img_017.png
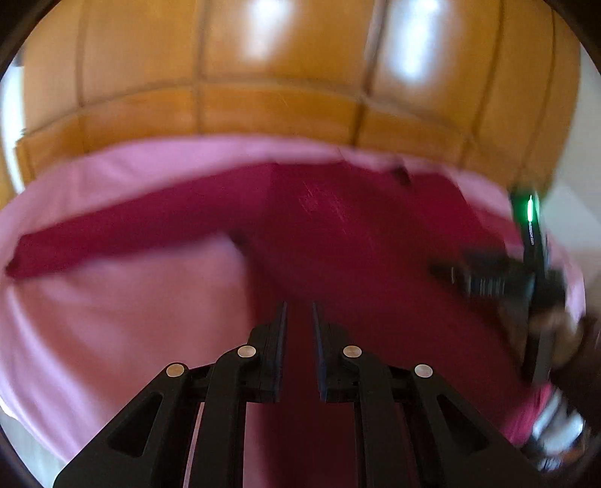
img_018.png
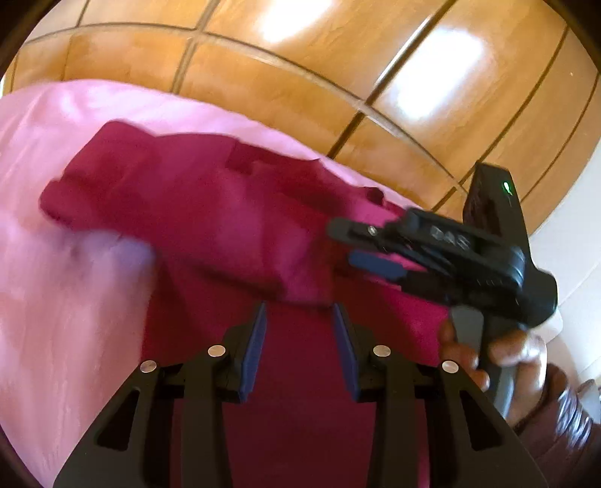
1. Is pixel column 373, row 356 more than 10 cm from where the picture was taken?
No
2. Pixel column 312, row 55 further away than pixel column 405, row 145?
No
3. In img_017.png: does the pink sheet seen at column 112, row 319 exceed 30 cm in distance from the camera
No
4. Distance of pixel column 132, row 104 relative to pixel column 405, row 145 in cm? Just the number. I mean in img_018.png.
60.0
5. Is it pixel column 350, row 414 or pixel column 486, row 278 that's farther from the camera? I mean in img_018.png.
pixel column 350, row 414
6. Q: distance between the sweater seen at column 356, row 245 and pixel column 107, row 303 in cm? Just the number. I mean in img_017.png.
25.5
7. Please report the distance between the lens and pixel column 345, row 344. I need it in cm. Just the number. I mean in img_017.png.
8.6
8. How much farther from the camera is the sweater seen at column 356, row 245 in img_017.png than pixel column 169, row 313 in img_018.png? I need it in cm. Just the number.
11.6
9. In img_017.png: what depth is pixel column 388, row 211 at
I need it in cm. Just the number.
29.3
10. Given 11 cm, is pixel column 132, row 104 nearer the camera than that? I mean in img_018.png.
No
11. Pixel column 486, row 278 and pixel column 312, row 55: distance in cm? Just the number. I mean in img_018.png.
47.6
